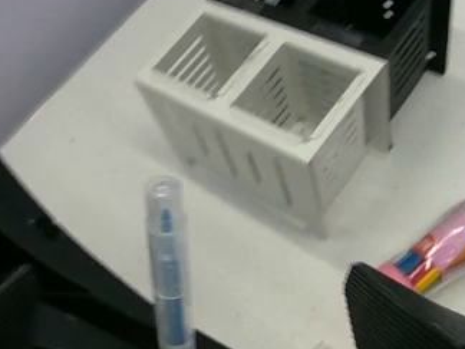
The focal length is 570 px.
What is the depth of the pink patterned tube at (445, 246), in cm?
43.9
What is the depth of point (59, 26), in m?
0.742
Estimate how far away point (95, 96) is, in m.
0.700
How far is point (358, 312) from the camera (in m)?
0.140
